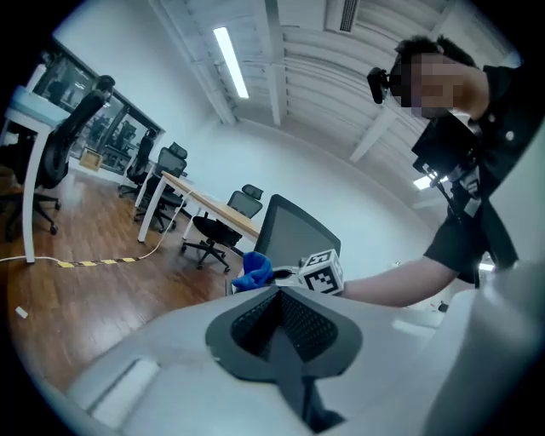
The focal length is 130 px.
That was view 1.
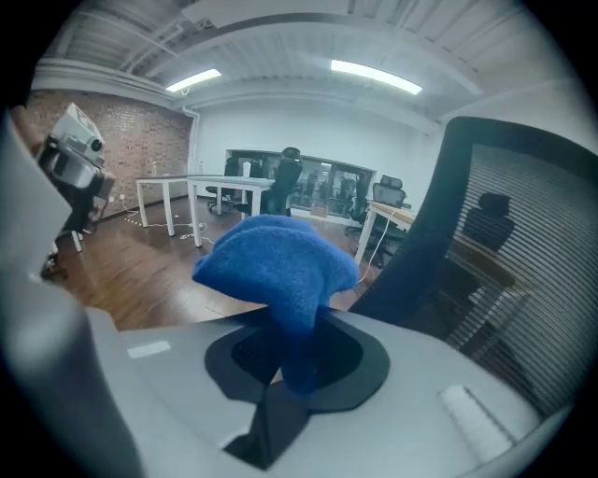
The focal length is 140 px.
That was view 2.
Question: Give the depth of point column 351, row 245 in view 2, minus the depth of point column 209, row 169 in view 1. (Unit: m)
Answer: -0.37

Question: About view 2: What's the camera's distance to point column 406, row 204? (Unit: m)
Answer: 2.01

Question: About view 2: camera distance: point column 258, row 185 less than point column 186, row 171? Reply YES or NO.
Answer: YES

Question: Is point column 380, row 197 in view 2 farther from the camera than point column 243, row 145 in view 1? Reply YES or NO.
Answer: NO

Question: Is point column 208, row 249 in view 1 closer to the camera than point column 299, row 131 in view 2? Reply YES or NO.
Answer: YES

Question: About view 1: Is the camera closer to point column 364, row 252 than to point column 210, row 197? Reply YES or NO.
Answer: NO

